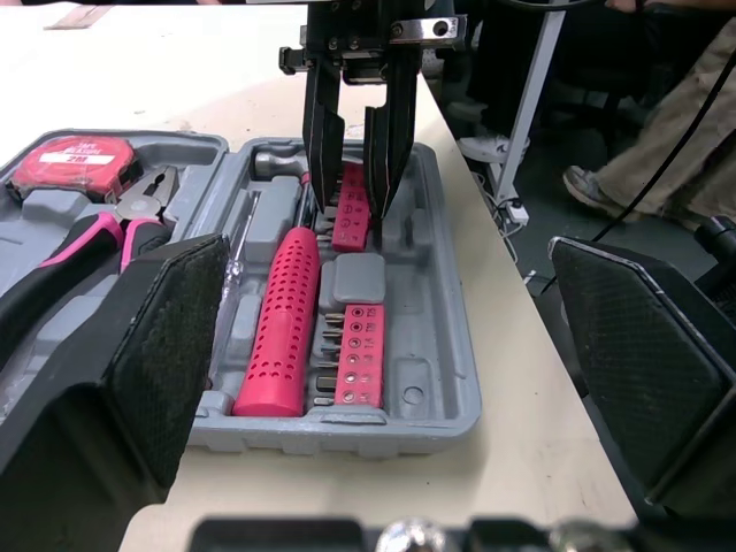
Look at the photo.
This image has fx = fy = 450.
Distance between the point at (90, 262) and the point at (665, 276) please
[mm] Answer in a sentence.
Measured point to point, the point at (90, 262) and the point at (665, 276) are 214 mm apart.
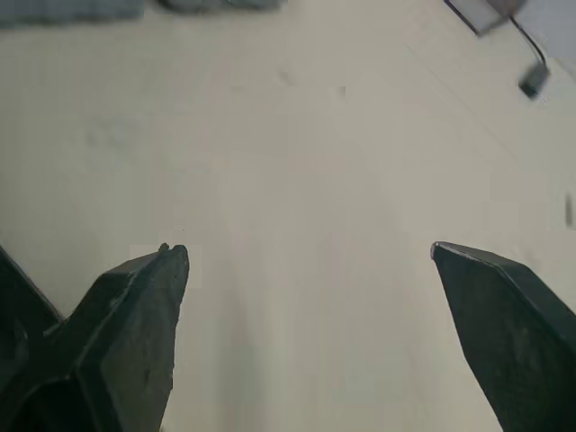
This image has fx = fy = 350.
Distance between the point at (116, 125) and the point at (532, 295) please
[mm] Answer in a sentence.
Measured point to point, the point at (116, 125) and the point at (532, 295) are 194 mm apart.
